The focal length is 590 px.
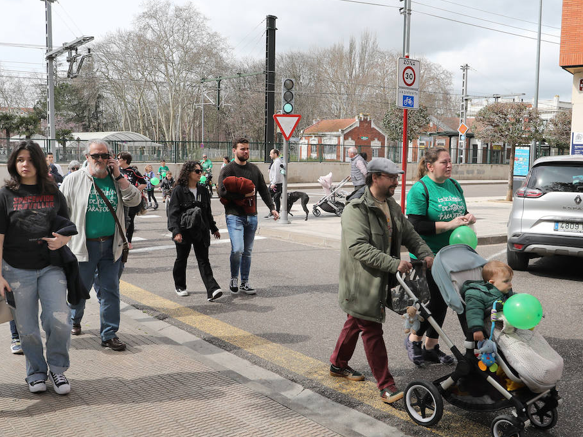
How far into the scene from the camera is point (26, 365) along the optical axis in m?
4.42

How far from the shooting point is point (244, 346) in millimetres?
5358

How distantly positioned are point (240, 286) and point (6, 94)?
69.3m

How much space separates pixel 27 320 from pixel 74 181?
133cm

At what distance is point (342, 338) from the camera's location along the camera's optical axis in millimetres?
4336

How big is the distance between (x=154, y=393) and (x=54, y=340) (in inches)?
31.1

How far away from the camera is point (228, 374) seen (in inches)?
183

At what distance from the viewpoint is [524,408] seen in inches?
132

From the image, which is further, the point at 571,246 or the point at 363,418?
the point at 571,246

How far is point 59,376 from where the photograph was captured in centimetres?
418

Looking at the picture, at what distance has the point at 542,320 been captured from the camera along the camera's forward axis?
20.1 feet

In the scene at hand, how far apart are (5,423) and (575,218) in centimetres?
699

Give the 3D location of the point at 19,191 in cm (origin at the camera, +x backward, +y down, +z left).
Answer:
(-408, -19, 186)

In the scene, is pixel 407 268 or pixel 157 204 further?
pixel 157 204

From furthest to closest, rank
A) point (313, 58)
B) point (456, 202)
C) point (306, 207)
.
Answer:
point (313, 58)
point (306, 207)
point (456, 202)

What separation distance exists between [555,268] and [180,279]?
577 cm

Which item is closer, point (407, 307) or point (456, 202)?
point (407, 307)

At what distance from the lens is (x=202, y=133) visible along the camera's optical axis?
63538 mm

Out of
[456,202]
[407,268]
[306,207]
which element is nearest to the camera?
[407,268]

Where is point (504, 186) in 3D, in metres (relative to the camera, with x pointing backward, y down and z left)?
(-37.35, -2.05, -13.42)

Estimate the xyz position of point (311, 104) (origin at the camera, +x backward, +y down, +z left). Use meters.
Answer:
(-72.43, -13.91, -2.44)

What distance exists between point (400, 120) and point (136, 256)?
3485 centimetres

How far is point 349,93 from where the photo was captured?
7077 cm
